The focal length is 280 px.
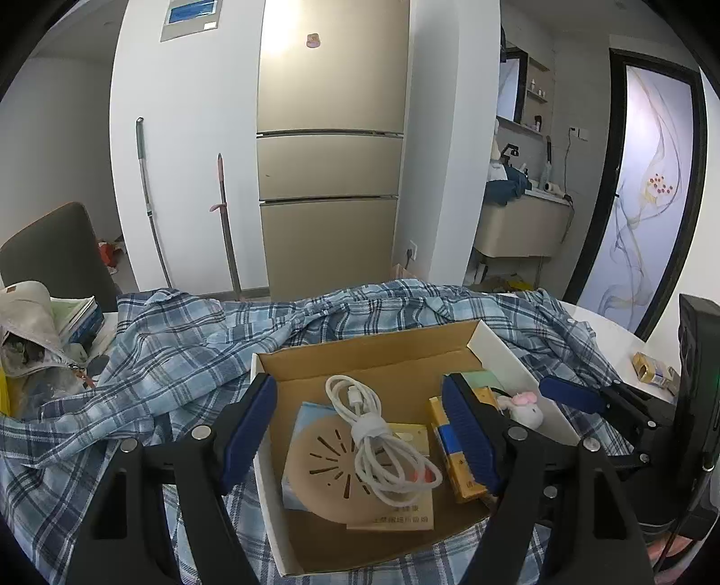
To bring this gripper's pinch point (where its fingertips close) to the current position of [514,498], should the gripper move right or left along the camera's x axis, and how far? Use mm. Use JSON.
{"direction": "right", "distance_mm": 37}

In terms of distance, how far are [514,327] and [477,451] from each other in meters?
0.287

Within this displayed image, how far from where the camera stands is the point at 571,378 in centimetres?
24.9

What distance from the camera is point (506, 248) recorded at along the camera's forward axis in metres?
1.389

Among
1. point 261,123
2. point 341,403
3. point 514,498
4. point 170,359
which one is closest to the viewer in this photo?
point 514,498

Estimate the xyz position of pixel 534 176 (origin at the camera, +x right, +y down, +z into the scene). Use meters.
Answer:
(1.319, -0.960, 1.622)

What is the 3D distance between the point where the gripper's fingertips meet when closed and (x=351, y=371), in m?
0.141

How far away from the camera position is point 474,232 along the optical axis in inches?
51.14

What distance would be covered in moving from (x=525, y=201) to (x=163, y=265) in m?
2.076

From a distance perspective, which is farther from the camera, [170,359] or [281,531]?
[170,359]

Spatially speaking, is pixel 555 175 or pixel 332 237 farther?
pixel 555 175

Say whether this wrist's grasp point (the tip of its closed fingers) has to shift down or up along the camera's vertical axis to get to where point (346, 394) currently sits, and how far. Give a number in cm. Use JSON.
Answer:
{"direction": "down", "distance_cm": 3.1}

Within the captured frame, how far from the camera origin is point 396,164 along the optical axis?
93.5 centimetres

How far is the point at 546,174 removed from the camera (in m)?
1.520

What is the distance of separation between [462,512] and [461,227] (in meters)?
1.298

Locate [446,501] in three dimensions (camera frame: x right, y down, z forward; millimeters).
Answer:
(64, 148, 161)

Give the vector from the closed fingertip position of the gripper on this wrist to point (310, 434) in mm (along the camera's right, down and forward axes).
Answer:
(-32, 52, 36)

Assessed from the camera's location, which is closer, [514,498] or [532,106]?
[514,498]

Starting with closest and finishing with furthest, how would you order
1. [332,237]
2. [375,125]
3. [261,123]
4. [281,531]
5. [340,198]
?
[281,531] < [261,123] < [375,125] < [340,198] < [332,237]

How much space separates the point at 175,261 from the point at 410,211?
139.8 cm

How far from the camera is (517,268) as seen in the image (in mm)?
2136

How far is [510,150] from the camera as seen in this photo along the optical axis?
53.26 inches

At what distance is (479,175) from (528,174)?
2.995 feet

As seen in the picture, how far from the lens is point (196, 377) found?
8.38 inches

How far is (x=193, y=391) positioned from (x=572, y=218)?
6.732ft

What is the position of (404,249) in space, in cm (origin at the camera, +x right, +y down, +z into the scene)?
(26.3, -32.3, 159.8)

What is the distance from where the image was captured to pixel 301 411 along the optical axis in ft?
0.651
